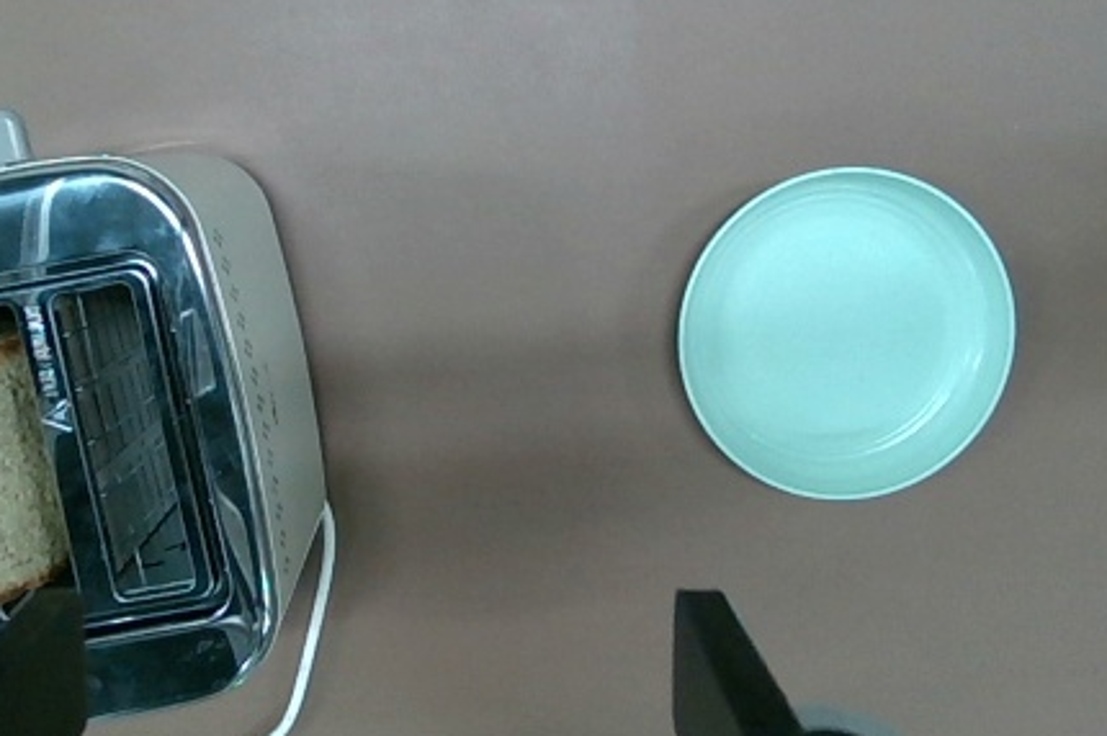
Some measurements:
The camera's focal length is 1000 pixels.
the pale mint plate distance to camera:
0.601 m.
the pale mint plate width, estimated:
0.197 m.
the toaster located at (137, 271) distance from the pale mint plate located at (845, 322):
0.414 m.
